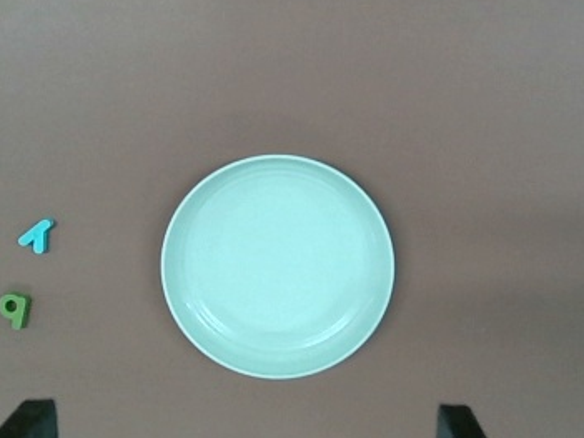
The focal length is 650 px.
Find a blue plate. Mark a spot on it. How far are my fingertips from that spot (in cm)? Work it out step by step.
Where the fingertips would meet: at (252, 419), depth ≈ 16.4 cm
Blue plate: at (278, 255), depth ≈ 56.5 cm
Ahead = object depth - fingertip depth = 56.5 - 16.4 = 40.1 cm
Right of the fingertips ≈ -0.4 cm
Down from the fingertips ≈ 0.3 cm
Distance = √(ahead² + right² + down²) = √(40.1² + (-0.4)² + 0.3²) = 40.1 cm
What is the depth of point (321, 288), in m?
0.57
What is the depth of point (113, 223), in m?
0.57
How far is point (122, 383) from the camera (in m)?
0.59
